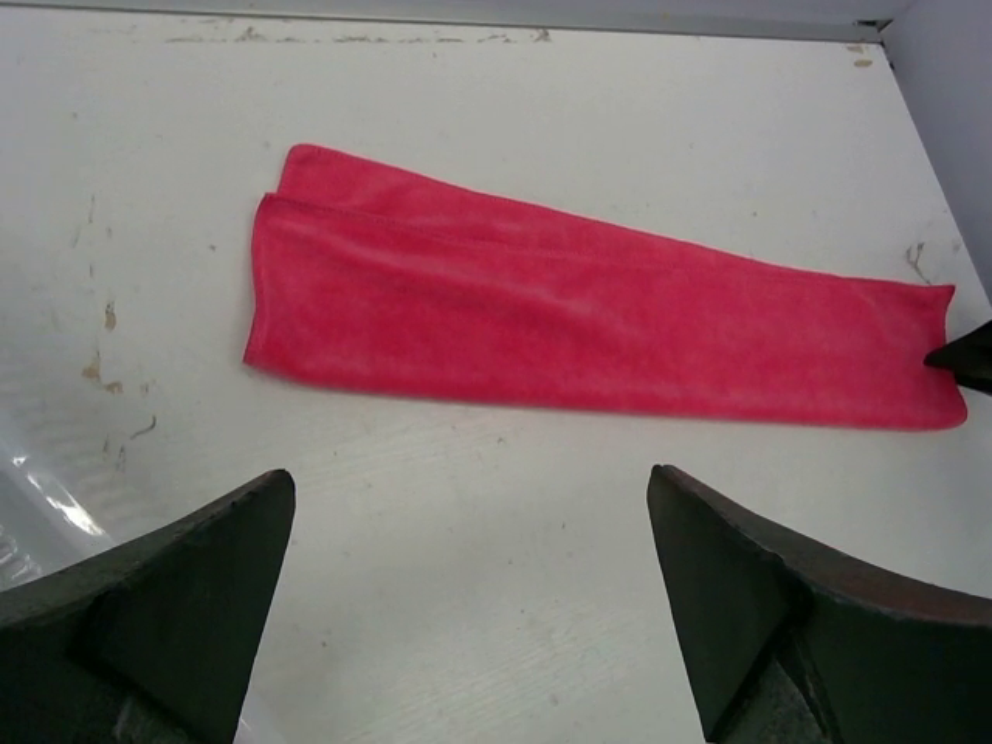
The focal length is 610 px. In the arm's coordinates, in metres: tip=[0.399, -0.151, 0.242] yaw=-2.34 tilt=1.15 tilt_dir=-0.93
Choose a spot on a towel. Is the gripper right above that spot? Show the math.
Towel: at (591, 318)
Spot straight below the gripper: (360, 520)
Gap right in the picture: about 0.154 m
Gap up in the picture: about 0.145 m
Picture right, in the arm's axes = (cos(yaw), sin(yaw)) = (cos(-2.34), sin(-2.34)) = (-0.696, -0.718)
Picture up, in the arm's axes = (-sin(yaw), cos(yaw)) = (0.718, -0.696)
Move = gap right * picture right + gap up * picture up = 0.154 * (-0.696, -0.718) + 0.145 * (0.718, -0.696) = (-0.003, -0.211) m
New position = tip + move = (0.399, -0.151) + (-0.003, -0.211) = (0.396, -0.362) m
Length of the move = sqrt((-0.003)^2 + (-0.211)^2) = 0.211 m
Lined up (within 0.02 m)? 0.211 >= 0.02, so no
